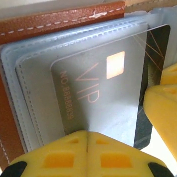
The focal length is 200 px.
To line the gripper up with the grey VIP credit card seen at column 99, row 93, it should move 0.5 centimeters to the right and 2.5 centimeters up.
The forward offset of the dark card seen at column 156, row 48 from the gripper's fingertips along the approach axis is 1.7 centimeters.
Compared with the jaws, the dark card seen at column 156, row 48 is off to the right.
